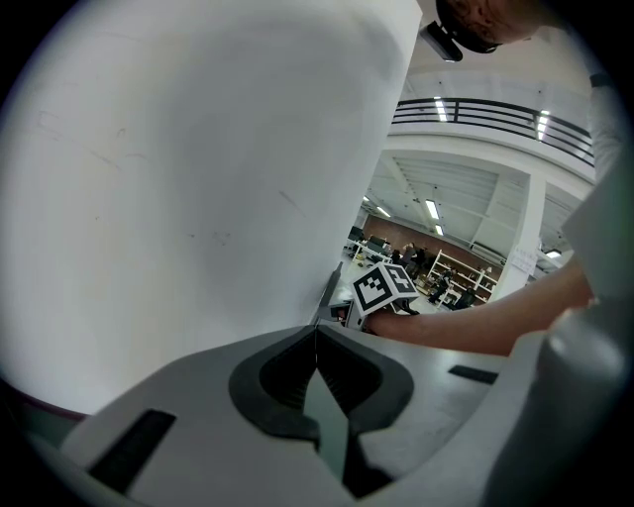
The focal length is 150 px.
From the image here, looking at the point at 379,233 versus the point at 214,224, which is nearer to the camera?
the point at 214,224

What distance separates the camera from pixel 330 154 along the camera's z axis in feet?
0.725

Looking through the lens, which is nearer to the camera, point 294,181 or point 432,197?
point 294,181

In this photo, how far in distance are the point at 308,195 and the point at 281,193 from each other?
0.047 meters

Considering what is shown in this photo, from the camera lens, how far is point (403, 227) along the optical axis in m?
5.268

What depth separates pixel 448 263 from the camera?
4215 millimetres

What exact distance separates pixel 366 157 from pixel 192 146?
29.8cm

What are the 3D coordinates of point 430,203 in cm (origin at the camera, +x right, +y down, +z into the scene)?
(253.3, -109.1, 274.2)

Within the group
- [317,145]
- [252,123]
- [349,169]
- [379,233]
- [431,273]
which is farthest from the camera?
[379,233]

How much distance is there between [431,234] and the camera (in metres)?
4.591

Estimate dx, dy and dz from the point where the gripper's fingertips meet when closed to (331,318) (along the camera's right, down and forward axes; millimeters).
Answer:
(24, 85, 188)

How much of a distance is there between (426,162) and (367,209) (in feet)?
11.795

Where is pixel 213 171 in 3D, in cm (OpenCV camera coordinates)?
(-11.8, -9.3, 13.9)

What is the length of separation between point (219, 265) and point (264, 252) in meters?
0.068

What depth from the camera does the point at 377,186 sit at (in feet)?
13.445

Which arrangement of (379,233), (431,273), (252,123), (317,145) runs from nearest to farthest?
1. (252,123)
2. (317,145)
3. (431,273)
4. (379,233)

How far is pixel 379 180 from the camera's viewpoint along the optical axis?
368.6cm

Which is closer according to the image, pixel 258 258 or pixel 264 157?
pixel 264 157

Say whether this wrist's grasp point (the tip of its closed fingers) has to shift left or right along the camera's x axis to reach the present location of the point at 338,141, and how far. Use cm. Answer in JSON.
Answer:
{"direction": "right", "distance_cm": 3.0}

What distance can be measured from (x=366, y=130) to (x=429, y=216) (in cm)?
535.9

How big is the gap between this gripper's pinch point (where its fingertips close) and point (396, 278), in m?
0.170

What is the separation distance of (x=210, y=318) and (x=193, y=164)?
22.3 cm

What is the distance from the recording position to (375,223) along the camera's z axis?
6000mm

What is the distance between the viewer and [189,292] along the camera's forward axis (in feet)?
0.555

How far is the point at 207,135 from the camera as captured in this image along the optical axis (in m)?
0.116

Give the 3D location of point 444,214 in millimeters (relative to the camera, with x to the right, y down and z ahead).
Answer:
(3714, -1110, 3466)

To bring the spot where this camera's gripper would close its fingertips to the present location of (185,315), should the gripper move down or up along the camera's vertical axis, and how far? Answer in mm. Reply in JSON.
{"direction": "down", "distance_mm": 42}
